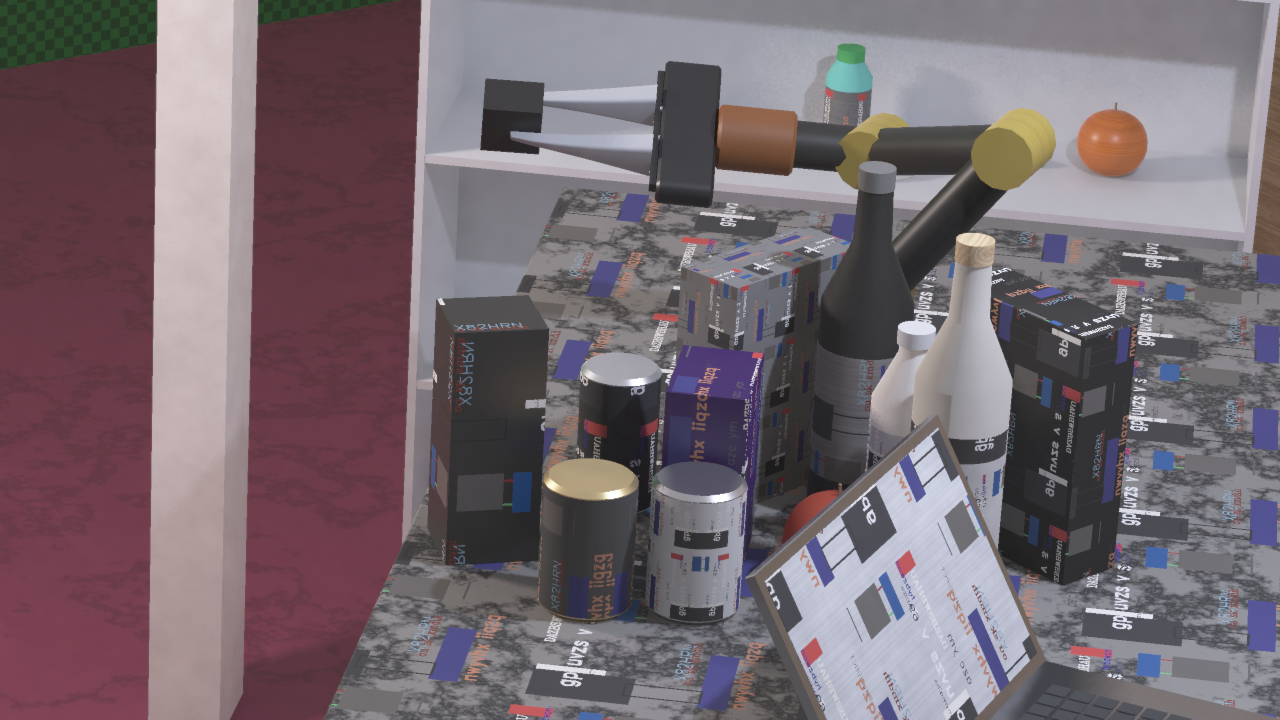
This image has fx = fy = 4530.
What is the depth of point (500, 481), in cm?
358.0
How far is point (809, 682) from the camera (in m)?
3.171
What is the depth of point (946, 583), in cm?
337.3
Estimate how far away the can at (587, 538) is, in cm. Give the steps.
Physical size ≈ 12.6 cm
Opposite edges: (583, 621), (592, 459)
Size in pixels = sqrt((592 - 583)^2 + (621 - 459)^2) = 162 px
Distance = focal length * physical size / size in pixels = 4530 * 12.6 / 162 = 352.3 cm
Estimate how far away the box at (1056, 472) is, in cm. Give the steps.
Physical size ≈ 23.0 cm
Opposite edges: (1052, 580), (1065, 293)
Size in pixels = sqrt((1065 - 1052)^2 + (580 - 293)^2) = 287 px
Distance = focal length * physical size / size in pixels = 4530 * 23.0 / 287 = 363.0 cm
